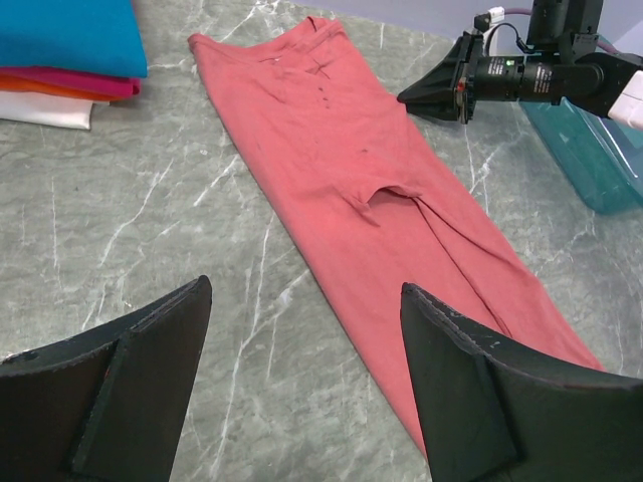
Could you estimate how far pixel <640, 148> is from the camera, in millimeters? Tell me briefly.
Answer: The camera is separated from pixel <640, 148> by 727 millimeters.
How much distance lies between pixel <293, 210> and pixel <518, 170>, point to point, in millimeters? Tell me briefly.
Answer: In the real scene, pixel <293, 210> and pixel <518, 170> are separated by 399 millimeters, point to point.
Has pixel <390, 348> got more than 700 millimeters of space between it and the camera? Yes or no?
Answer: No.
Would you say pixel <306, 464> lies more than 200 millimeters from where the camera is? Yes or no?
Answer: Yes.
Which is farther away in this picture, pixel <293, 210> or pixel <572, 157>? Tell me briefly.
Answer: Between pixel <293, 210> and pixel <572, 157>, the more distant from the lens is pixel <572, 157>.
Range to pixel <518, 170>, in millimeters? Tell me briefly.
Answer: Measured from the camera, pixel <518, 170> is 616 millimeters away.
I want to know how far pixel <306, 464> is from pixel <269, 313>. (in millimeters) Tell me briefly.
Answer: The estimated distance from pixel <269, 313> to pixel <306, 464> is 137 millimeters.
